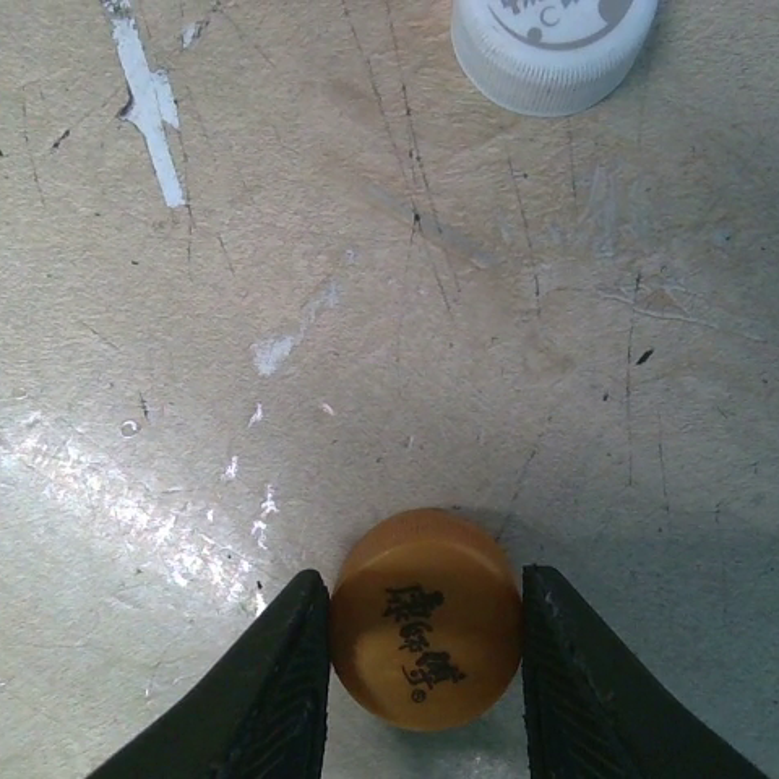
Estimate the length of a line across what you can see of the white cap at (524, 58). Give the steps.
Actual size ≈ 2.6 cm
Edge pixels: (458, 58), (633, 58)
Apparent size = 633 - 458 = 175 px
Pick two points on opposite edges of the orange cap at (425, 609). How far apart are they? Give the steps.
Actual size ≈ 3.2 cm
Edge pixels: (425, 510), (425, 729)
Apparent size = 729 - 510 = 219 px
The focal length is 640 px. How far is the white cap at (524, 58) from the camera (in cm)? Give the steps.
Distance = focal length × actual size / apparent size = 640 × 2.6 / 175 = 9.5 cm
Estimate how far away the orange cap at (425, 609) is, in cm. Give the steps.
Distance = focal length × actual size / apparent size = 640 × 3.2 / 219 = 9.4 cm
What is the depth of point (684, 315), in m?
0.10
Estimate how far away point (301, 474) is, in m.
0.10
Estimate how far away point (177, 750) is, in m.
0.05
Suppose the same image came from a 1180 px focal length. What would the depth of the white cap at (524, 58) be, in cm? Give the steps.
Distance = focal length × actual size / apparent size = 1180 × 2.6 / 175 = 17.5 cm
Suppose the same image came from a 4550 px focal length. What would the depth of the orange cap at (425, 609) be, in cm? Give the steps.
Distance = focal length × actual size / apparent size = 4550 × 3.2 / 219 = 66.5 cm
